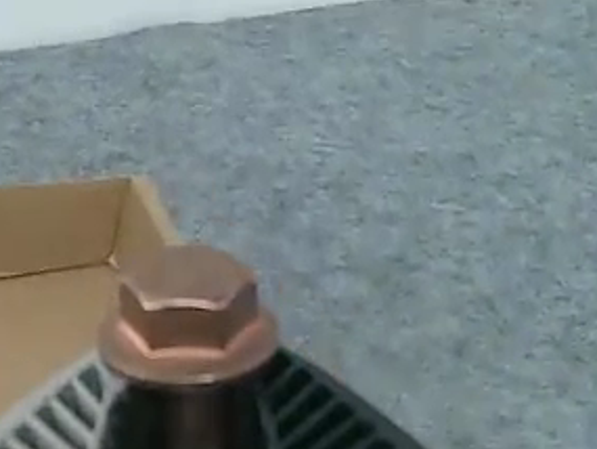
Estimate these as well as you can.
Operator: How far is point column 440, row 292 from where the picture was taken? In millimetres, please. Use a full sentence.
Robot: The depth of point column 440, row 292 is 335 millimetres.
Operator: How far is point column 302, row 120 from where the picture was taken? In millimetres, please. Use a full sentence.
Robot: The depth of point column 302, row 120 is 406 millimetres.
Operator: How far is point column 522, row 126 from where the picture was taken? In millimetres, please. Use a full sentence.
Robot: The depth of point column 522, row 126 is 431 millimetres.
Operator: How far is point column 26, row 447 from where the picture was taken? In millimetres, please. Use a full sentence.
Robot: The depth of point column 26, row 447 is 98 millimetres.
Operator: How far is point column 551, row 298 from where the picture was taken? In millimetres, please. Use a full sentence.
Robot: The depth of point column 551, row 298 is 344 millimetres.
